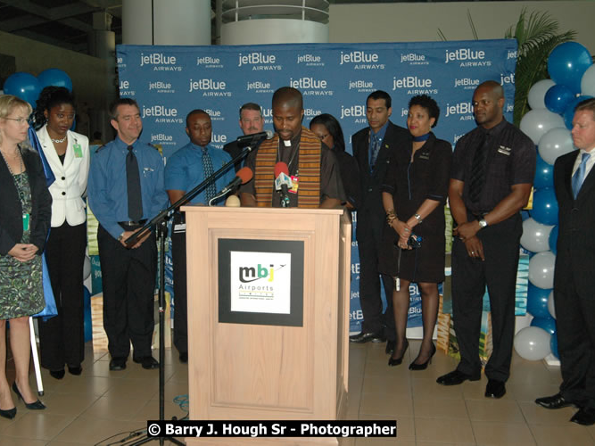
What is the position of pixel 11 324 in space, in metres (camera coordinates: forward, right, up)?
(3.42, -1.78, -0.63)

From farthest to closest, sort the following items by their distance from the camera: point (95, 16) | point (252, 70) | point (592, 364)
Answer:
point (95, 16) > point (252, 70) > point (592, 364)

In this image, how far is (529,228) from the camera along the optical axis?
4443mm

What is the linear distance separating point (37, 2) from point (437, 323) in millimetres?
13422

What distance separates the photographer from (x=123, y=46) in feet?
17.2

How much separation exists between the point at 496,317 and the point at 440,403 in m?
0.70

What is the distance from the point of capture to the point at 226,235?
2677mm

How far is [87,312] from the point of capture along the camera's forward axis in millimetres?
5021

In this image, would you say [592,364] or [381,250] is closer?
[592,364]

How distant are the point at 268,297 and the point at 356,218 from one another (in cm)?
251

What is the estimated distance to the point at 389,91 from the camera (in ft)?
16.8

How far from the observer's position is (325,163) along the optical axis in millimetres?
3148

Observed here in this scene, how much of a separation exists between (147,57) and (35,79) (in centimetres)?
118

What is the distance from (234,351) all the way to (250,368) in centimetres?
12

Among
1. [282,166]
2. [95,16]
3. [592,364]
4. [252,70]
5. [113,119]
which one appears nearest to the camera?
[282,166]

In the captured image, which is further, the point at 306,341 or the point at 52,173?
the point at 52,173

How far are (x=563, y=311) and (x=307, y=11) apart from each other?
4.36 metres

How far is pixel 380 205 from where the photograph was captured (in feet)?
14.8

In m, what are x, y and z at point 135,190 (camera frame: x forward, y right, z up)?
(4.08, -1.20, 0.24)

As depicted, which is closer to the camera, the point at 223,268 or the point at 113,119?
the point at 223,268

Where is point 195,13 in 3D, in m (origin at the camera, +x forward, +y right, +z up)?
(6.85, -1.26, 2.59)

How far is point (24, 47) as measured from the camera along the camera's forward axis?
1219 centimetres

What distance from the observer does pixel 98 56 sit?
15.8 meters
